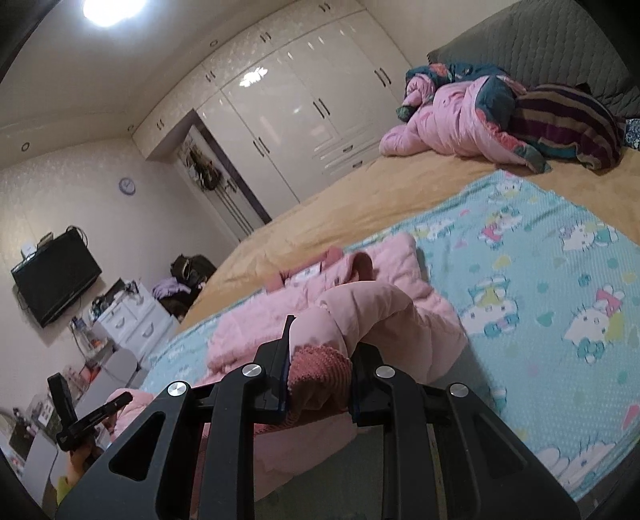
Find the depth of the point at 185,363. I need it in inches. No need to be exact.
Its depth is about 27 in.

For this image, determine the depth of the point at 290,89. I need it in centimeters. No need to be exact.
It's roughly 216 cm from the lens.

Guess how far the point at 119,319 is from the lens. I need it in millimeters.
It's 1266 mm away.

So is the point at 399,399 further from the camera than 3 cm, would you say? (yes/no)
yes

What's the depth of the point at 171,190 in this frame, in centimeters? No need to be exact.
The point at 171,190 sits about 284 cm away.

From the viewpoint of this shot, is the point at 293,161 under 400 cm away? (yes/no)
yes

